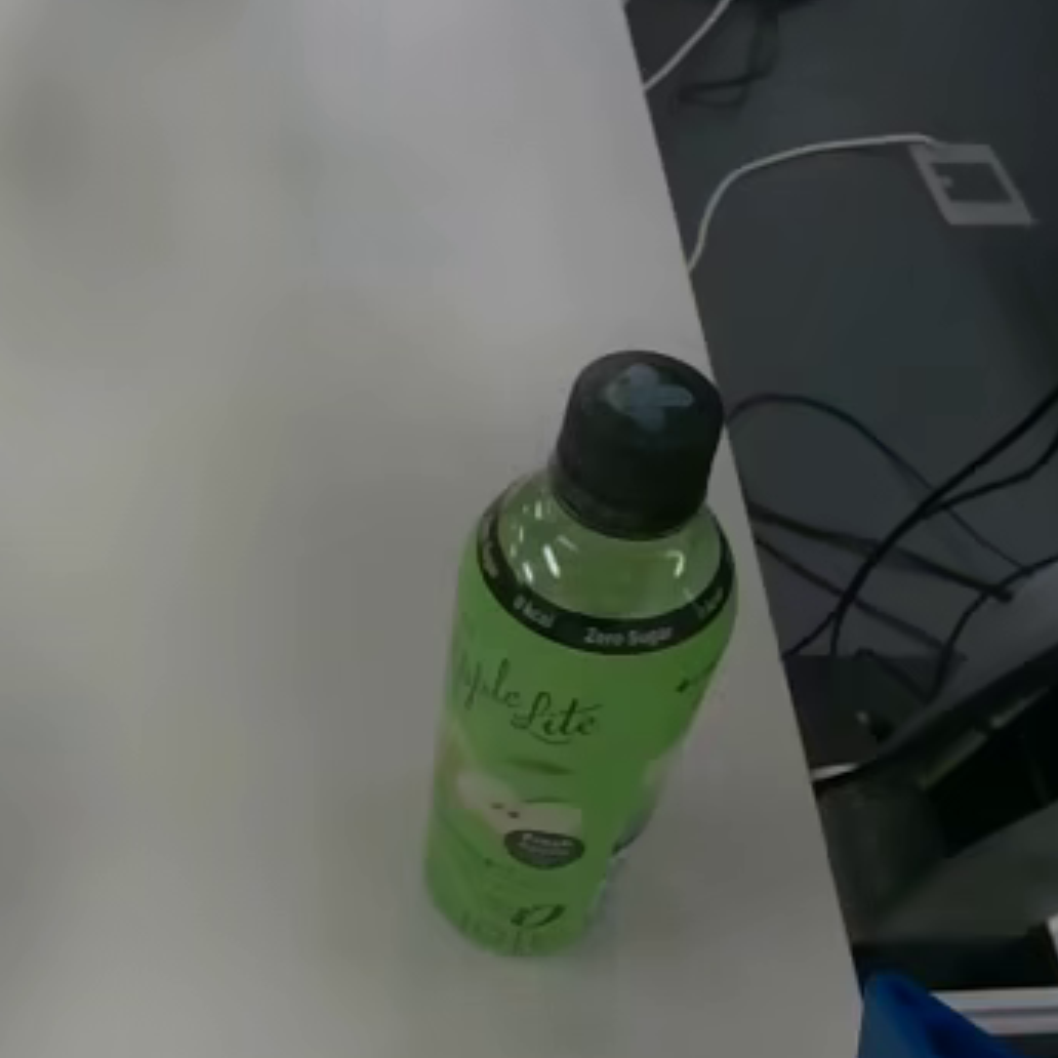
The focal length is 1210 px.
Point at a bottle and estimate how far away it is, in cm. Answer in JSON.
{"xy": [585, 622], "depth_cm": 25.0}
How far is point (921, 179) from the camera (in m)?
1.952
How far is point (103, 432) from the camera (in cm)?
50.6
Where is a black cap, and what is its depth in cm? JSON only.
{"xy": [632, 447], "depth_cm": 22.4}
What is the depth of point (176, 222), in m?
0.590
